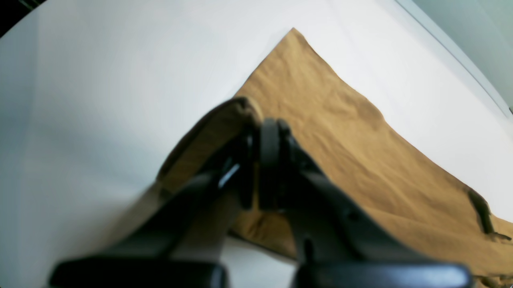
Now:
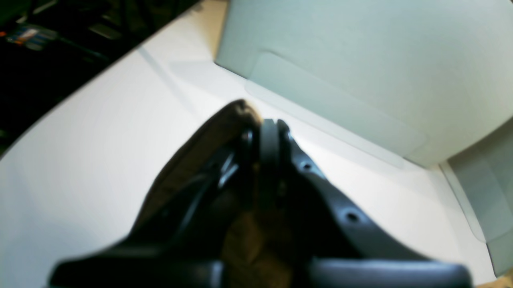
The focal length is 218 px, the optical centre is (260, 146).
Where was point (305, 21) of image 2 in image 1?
out of view
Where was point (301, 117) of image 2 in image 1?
[426, 26]
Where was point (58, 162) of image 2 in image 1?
out of view
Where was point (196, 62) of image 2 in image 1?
out of view
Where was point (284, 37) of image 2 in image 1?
out of view
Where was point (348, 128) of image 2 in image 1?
[475, 56]
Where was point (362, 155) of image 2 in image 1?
[481, 89]
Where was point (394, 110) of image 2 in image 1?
out of view
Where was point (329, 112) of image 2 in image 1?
[462, 28]
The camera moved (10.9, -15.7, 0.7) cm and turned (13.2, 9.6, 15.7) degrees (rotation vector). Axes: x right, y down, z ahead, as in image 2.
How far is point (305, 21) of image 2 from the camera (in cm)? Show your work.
Match in image 1: out of view, so can't triangulate
Depth: about 48.4 cm
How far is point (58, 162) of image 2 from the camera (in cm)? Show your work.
Match in image 1: out of view, so can't triangulate
Depth: about 31.7 cm
